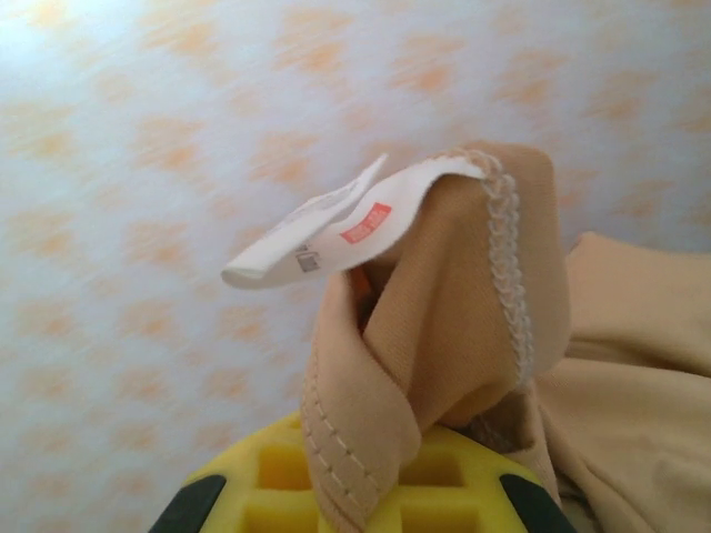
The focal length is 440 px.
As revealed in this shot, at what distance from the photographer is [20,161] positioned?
0.343 m

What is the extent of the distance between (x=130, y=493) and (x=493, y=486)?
67.4 cm

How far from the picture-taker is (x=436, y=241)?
0.207 ft

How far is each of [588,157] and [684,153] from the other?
0.351ft

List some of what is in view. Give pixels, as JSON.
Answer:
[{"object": "white sewn-in label", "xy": [322, 231]}]

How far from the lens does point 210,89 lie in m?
0.335

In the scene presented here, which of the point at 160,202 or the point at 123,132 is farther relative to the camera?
the point at 160,202

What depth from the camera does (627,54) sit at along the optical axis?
367 millimetres

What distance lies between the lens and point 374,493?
0.187 ft

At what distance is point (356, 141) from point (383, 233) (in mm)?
323

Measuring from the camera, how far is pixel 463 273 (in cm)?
6.5

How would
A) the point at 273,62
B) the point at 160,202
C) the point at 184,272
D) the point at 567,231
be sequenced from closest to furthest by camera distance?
the point at 273,62 < the point at 160,202 < the point at 184,272 < the point at 567,231

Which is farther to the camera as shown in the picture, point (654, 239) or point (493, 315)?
point (654, 239)

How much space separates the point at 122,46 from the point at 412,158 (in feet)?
0.791

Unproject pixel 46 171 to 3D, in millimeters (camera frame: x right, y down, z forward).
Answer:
(-255, -74, 349)

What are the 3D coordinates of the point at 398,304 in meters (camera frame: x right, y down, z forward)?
(0.006, 0.006, 0.064)

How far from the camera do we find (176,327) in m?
0.450

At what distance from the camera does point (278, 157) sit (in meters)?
0.372
